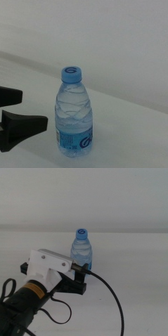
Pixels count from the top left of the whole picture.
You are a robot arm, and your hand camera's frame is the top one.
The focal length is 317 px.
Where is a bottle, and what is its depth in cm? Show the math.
Pixel: (74, 114)
Endpoints: (73, 66), (73, 156)
Apparent size = 156 - 66 = 90 px
Actual size ≈ 16.2 cm
Depth = focal length × actual size / apparent size = 317 × 16.2 / 90 = 57.1 cm
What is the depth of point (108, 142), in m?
0.613
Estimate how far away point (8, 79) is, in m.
0.818
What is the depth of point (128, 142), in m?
0.611
